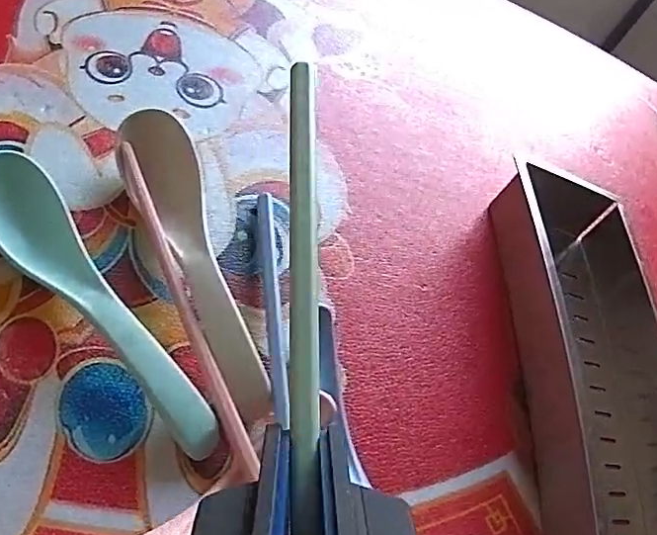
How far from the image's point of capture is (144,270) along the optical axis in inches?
9.74

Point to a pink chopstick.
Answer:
(171, 281)

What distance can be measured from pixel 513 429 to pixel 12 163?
0.846 feet

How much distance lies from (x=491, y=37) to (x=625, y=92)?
21.2cm

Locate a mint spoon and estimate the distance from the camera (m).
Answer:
[49, 258], 0.215 m

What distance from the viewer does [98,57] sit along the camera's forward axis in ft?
1.009

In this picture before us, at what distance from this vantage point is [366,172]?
1.119ft

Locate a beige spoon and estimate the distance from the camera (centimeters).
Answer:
(189, 222), 25.2 centimeters

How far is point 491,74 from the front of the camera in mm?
485

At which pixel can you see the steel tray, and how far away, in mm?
(534, 321), 303 mm

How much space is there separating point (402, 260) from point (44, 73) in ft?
0.701

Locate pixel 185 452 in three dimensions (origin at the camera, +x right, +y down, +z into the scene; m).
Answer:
(-0.051, 0.066, 0.206)

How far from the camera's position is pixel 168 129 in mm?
266

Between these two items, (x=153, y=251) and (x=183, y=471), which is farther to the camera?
(x=153, y=251)

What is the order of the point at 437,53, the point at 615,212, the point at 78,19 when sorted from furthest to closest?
the point at 437,53 > the point at 615,212 > the point at 78,19

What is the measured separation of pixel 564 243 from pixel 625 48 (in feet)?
4.635

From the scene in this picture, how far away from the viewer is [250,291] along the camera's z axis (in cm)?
26.4

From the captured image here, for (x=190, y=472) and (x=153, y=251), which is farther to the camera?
(x=153, y=251)

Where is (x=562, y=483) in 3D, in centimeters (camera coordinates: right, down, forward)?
(10.8, 9.7, 25.2)

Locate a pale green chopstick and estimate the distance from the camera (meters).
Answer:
[300, 222], 0.141 meters

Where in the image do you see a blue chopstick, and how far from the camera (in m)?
(270, 299), 0.251 m

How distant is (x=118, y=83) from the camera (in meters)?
0.303

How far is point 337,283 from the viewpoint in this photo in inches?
11.31
